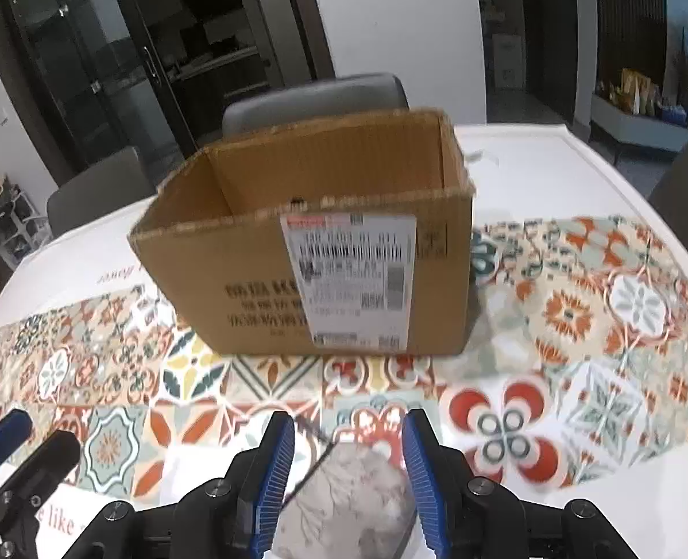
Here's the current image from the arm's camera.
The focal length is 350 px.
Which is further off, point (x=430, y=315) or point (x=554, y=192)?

From the camera's viewpoint, the farther of point (x=430, y=315) and point (x=554, y=192) is point (x=554, y=192).

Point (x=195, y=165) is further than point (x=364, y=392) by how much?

The additional distance from the camera to point (x=195, y=165), beyond point (x=364, y=392), is 4.1 cm.

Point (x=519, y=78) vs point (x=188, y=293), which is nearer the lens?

Measured from the camera, the closer of point (x=519, y=78) and point (x=188, y=293) is point (x=188, y=293).

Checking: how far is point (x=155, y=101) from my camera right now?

The camera is separated from point (x=155, y=101) by 247.8 cm.

